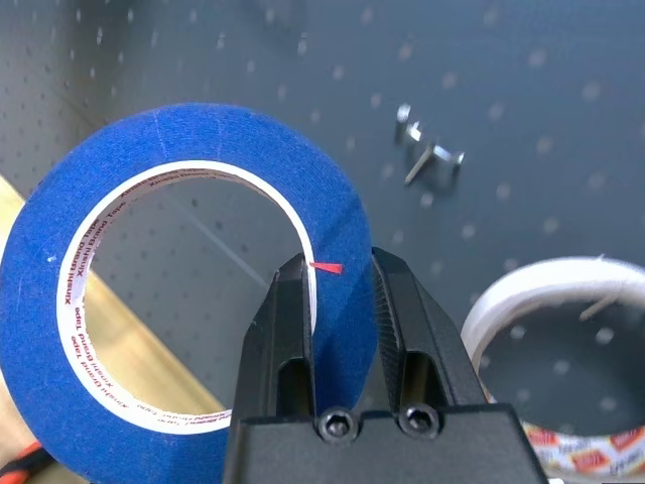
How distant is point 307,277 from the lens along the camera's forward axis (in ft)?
0.377

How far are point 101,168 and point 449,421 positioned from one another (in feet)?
0.366

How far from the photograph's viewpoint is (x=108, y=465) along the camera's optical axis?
109 millimetres

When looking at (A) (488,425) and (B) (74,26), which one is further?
(B) (74,26)

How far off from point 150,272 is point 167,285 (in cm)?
2.0

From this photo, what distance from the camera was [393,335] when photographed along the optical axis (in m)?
0.089

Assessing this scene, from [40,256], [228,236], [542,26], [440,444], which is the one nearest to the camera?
[440,444]

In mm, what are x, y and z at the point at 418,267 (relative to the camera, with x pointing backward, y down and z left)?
(-232, 15, -60)

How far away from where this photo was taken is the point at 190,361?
31.8 centimetres

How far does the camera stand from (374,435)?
6.3 centimetres

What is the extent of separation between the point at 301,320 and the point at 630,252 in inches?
6.87

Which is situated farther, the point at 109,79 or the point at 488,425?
the point at 109,79

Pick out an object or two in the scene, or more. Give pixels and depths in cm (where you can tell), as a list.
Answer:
- bare double hook (429, 151): 21.0 cm
- blue tape ring (181, 272)
- white tape ring (565, 332)

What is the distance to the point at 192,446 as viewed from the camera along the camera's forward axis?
110 millimetres

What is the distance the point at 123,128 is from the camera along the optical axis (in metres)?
0.117

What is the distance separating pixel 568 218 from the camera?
0.189 meters

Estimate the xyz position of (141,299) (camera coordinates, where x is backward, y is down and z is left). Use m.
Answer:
(-0.333, 0.049, 0.147)

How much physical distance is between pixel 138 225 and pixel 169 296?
0.203 ft
